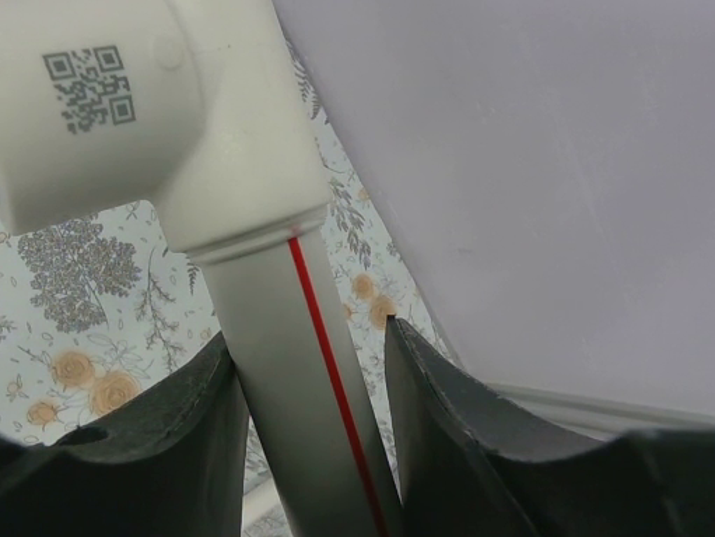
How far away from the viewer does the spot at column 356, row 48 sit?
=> Roughly 53.3 cm.
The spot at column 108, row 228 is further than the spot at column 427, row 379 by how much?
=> Roughly 35.1 cm.
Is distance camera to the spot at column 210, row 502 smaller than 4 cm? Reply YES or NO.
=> NO.
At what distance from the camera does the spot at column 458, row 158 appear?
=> Roughly 53.8 cm.
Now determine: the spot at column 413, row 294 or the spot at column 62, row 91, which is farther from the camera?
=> The spot at column 413, row 294.
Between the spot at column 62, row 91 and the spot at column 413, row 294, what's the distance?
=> Roughly 61.3 cm.
